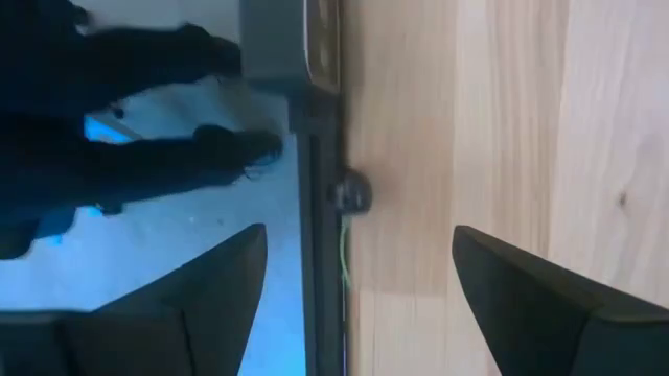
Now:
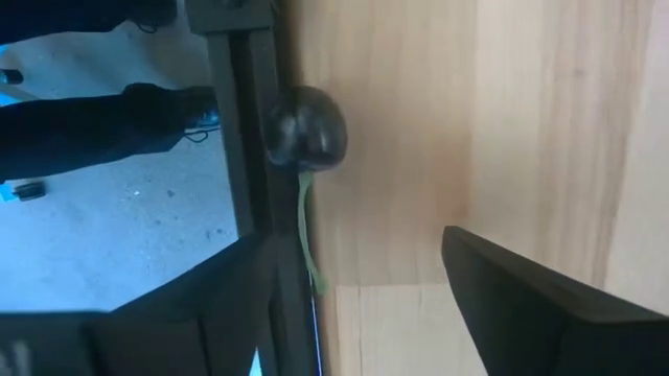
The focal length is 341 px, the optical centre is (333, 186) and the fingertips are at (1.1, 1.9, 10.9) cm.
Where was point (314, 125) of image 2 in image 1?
[353, 191]
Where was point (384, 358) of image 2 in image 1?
[392, 352]
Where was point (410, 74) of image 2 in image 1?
[414, 162]
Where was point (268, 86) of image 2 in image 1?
[329, 168]
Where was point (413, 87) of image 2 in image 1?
[415, 169]
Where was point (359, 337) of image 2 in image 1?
[373, 334]
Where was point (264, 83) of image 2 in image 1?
[327, 167]
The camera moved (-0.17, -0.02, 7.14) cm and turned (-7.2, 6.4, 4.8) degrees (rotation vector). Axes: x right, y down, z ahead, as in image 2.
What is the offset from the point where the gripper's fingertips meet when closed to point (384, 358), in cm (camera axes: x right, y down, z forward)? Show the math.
In image 1: (392, 352)
Lens distortion: small
With the camera's turn undone = (392, 352) rotated by (7.2, -6.4, -4.8) degrees = (362, 296)
Parallax in y = 296 - 358 = -62 px
Pixels from centre = 296 - 186 = 110 px
Depth = (focal length × move down - pixels from centre × move ahead) / parallax = (341 × (-0.02) - 110 × 7.14) / (-62) = (-6.82 - 785.4) / (-62) = -792.22 / (-62) = 12.8 cm
Right of the camera = (x - centre x) × depth / focal length = (384 - 333) × 12.8 / 341 = 1.9 cm
Down from the camera = (y - centre y) × depth / focal length = (358 - 186) × 12.8 / 341 = 6.5 cm
Offset = (right, down, depth) - fingertips = (1.9, 6.5, 12.8) - (1.1, 1.9, 10.9) = (0.8, 4.6, 1.9) cm
Is that point where the fingertips would close? no
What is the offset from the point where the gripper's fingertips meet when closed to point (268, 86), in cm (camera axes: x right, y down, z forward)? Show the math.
In image 1: (329, 168)
Lens distortion: small
With the camera's turn undone = (329, 168) rotated by (7.2, -6.4, -4.8) degrees = (287, 126)
Parallax in y = 126 - 86 = 40 px
Pixels from centre = 126 - 186 = -60 px
Depth = (focal length × move down - pixels from centre × move ahead) / parallax = (341 × (-0.02) - (-60) × 7.14) / 40 = (-6.82 - (-428.4)) / 40 = 421.58 / 40 = 10.5 cm
Right of the camera = (x - centre x) × depth / focal length = (268 - 333) × 10.5 / 341 = -2.0 cm
Down from the camera = (y - centre y) × depth / focal length = (86 - 186) × 10.5 / 341 = -3.1 cm
Offset = (right, down, depth) - fingertips = (-2.0, -3.1, 10.5) - (1.1, 1.9, 10.9) = (-3.1, -5.0, -0.4) cm
Is that point where the fingertips would close? no
